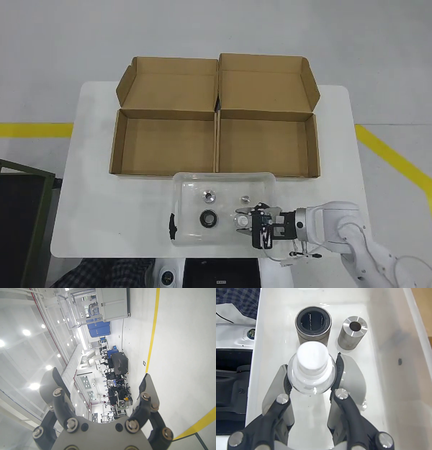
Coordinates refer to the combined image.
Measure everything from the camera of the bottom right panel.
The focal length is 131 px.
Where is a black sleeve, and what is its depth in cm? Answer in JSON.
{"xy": [313, 325], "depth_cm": 21.2}
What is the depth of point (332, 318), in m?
0.264
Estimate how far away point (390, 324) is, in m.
0.196
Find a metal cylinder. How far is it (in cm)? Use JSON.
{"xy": [352, 333], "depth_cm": 19.7}
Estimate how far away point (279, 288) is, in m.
0.233
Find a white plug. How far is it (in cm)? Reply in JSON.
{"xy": [312, 360], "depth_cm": 8.6}
